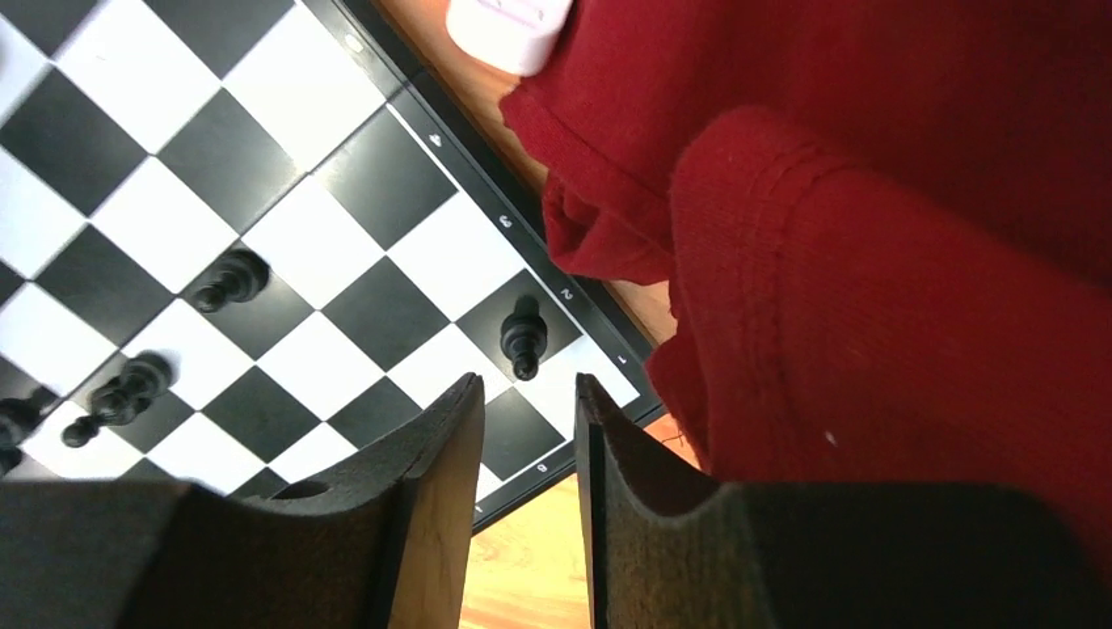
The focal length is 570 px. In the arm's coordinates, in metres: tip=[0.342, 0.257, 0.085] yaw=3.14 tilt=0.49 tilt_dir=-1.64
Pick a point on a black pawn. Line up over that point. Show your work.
Black pawn: at (522, 326)
Where the gripper would land: (529, 325)
Gap right in the image ≈ -0.002 m
Gap up in the image ≈ -0.001 m
Image right, in the arm's axes = (cos(yaw), sin(yaw)) = (cos(3.14), sin(3.14)) = (-1.000, 0.002)
Image up, in the arm's axes = (-sin(yaw), cos(yaw)) = (-0.002, -1.000)
Move = gap right × image right + gap up × image up = -0.002 × (-1.000, 0.002) + (-0.001) × (-0.002, -1.000) = (0.002, 0.001) m
Goal = tip + move = (0.342, 0.257) + (0.002, 0.001) = (0.344, 0.258) m
Length of the move = √(0.002² + 0.001²) = 0.002 m
Lined up to begin with (within 0.02 m)? 0.002 < 0.02, so yes
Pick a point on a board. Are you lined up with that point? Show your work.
Board: at (222, 125)
Where the gripper would land: (529, 325)
Gap right in the image ≈ -0.088 m
Gap up in the image ≈ 0.064 m
Image right, in the arm's axes = (cos(yaw), sin(yaw)) = (cos(3.14), sin(3.14)) = (-1.000, 0.002)
Image up, in the arm's axes = (-sin(yaw), cos(yaw)) = (-0.002, -1.000)
Move = gap right × image right + gap up × image up = -0.088 × (-1.000, 0.002) + 0.064 × (-0.002, -1.000) = (0.088, -0.064) m
Goal = tip + move = (0.342, 0.257) + (0.088, -0.064) = (0.430, 0.193) m
Length of the move = √(0.088² + (-0.064)²) = 0.109 m
Lined up (within 0.02 m)? 0.109 ≥ 0.02, so no
